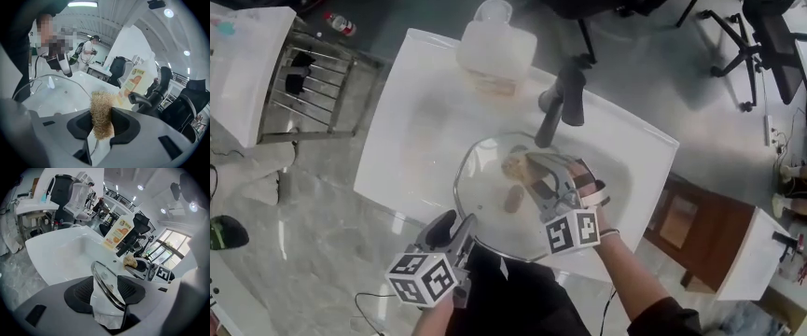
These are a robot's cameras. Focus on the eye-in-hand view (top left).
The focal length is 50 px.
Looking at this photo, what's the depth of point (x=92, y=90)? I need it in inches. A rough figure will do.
approx. 14 inches
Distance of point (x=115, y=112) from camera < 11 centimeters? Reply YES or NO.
YES
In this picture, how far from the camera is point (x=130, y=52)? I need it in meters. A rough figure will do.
approx. 2.10 meters
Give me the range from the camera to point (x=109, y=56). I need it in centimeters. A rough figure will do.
approx. 164 centimeters
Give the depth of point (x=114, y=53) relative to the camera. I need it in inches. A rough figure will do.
approx. 63 inches
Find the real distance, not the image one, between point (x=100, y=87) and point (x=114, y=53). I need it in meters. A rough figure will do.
approx. 1.71 meters
